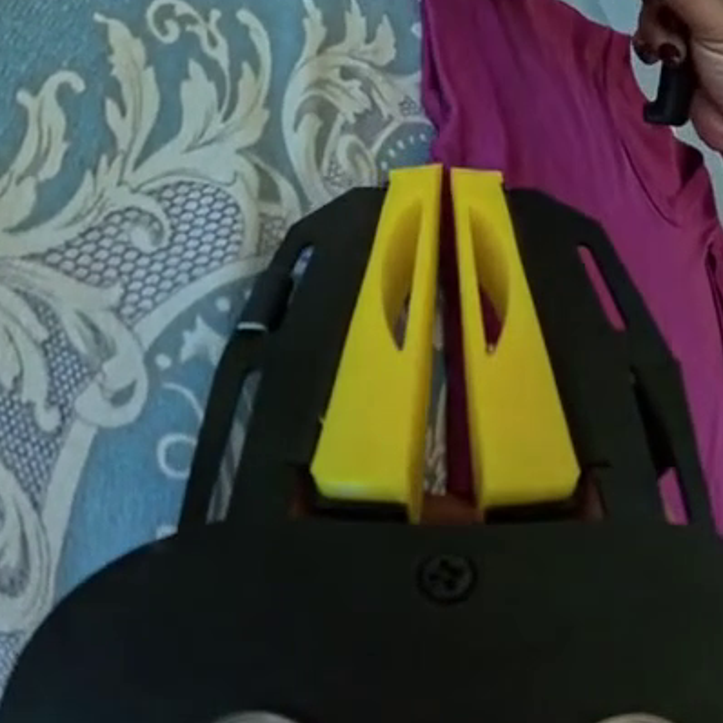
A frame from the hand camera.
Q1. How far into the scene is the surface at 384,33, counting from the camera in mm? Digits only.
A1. 176

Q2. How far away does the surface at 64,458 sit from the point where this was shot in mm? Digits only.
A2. 102

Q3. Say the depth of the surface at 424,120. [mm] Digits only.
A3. 189

